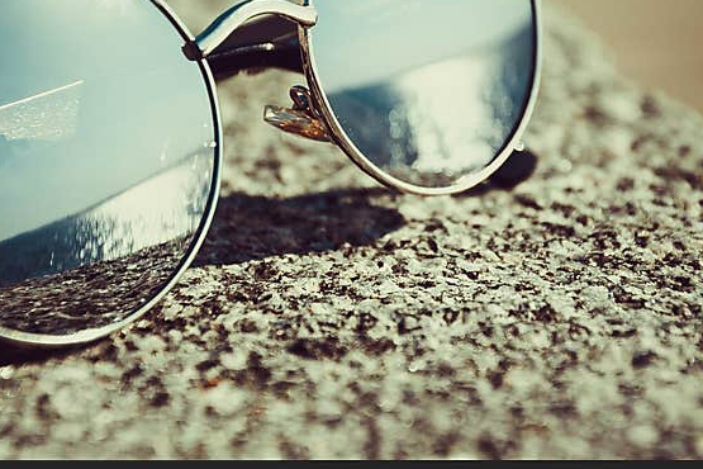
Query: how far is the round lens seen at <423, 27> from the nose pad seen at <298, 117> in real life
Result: 2.6cm
